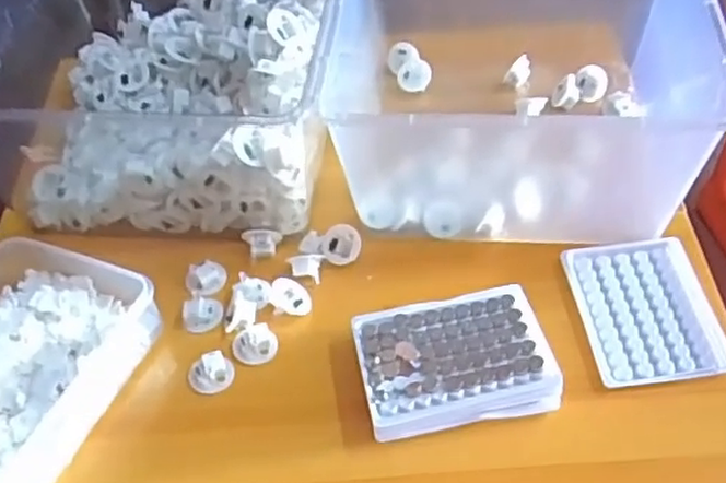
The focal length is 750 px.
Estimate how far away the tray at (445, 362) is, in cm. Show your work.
Edges: (362, 383), (549, 346)
True size: about 13.8 cm
Apparent size = sqrt((549 - 362)^2 + (383 - 346)^2) = 191 px
Depth = focal length * true size / apparent size = 750 * 13.8 / 191 = 54.2 cm
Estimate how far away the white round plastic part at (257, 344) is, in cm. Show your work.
Edges: (231, 344), (278, 344)
True size: about 3.6 cm
Apparent size = 278 - 231 = 47 px
Depth = focal length * true size / apparent size = 750 * 3.6 / 47 = 57.4 cm
